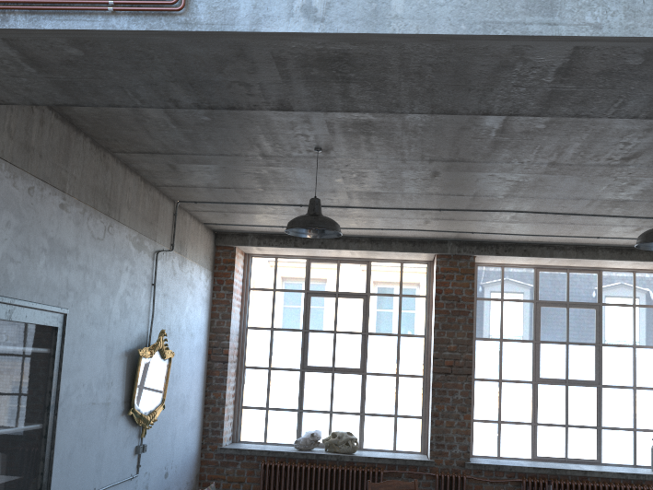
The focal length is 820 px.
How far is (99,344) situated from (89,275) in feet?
2.32

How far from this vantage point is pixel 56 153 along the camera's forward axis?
21.2ft

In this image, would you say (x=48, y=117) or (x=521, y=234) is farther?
(x=521, y=234)

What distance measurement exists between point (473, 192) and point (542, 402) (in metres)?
4.82

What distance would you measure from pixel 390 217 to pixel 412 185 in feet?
5.97

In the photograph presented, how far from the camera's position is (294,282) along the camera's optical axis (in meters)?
12.6

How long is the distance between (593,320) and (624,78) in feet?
29.0

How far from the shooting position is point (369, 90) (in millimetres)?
4217

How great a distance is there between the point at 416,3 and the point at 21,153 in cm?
352

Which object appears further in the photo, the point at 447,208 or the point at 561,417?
the point at 561,417

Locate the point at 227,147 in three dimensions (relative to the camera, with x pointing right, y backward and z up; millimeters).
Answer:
(-878, -7279, 865)

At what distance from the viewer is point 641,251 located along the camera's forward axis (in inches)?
447

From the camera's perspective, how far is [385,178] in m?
8.10

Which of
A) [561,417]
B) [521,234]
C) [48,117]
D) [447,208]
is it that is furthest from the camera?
[561,417]

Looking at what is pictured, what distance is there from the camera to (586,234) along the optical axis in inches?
417

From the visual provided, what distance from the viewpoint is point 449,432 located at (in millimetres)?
11299

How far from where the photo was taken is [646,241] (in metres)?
6.66

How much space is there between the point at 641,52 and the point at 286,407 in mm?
9574

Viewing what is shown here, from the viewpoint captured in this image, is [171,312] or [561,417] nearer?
[171,312]

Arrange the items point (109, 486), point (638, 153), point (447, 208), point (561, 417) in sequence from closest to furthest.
point (638, 153) < point (109, 486) < point (447, 208) < point (561, 417)

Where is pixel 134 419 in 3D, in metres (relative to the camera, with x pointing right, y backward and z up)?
(-2.02, -8.58, -1.84)

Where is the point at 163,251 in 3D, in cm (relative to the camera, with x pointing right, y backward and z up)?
(-185, -929, -8)

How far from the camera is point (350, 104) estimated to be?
4453 mm
